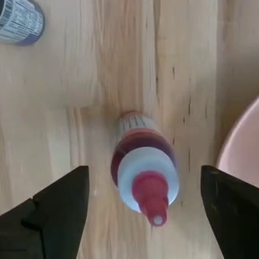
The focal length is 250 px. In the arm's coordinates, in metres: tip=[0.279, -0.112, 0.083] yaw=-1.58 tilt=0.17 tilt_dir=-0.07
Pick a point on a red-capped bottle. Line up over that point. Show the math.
Red-capped bottle: at (143, 166)
Where the gripper would land: (148, 175)
Error right in the picture ≈ -0.002 m
Error up in the picture ≈ 0.005 m
Picture right, in the arm's axes = (cos(yaw), sin(yaw)) = (cos(-1.58), sin(-1.58)) = (-0.009, -1.000)
Picture up, in the arm's axes = (-sin(yaw), cos(yaw)) = (1.000, -0.009)
Move = error right * picture right + error up * picture up = -0.002 * (-0.009, -1.000) + 0.005 * (1.000, -0.009) = (0.005, 0.002) m
New position = tip + move = (0.279, -0.112) + (0.005, 0.002) = (0.284, -0.110) m
Distance to move = sqrt(0.005^2 + 0.002^2) = 0.005 m
Lined up to begin with (within 0.02 m)? 0.005 < 0.02, so yes
